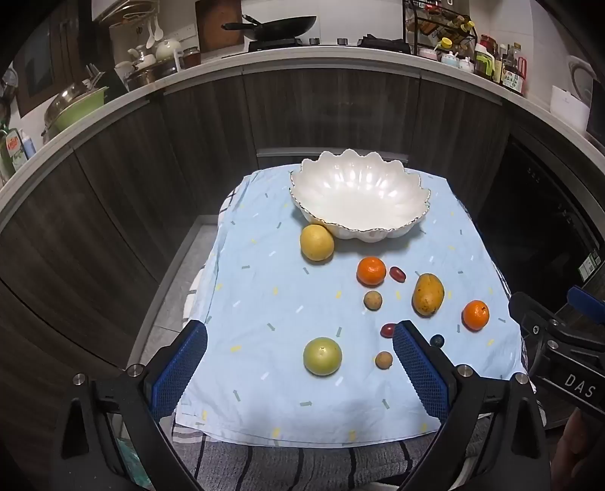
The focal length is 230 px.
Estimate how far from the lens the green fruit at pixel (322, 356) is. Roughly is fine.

The camera is 25 cm from the green fruit at pixel (322, 356).

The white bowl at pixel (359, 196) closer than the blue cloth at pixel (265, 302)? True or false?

False

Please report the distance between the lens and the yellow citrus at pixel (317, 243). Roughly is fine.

36 cm from the camera.

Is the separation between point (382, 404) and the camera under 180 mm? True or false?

False

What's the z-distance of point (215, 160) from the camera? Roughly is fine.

That's 87 cm.

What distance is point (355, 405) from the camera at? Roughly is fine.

Point (355, 405) sits about 24 cm away.

